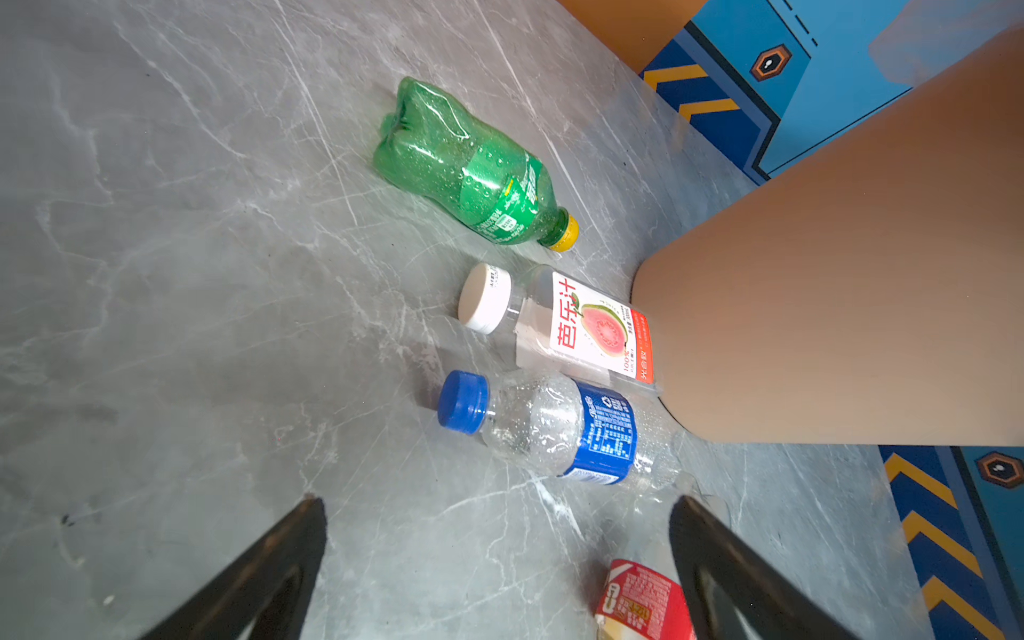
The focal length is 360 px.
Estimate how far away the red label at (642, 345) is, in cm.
26.1
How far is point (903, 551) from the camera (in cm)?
50.8
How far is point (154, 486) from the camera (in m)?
0.14
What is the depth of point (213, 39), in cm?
21.2
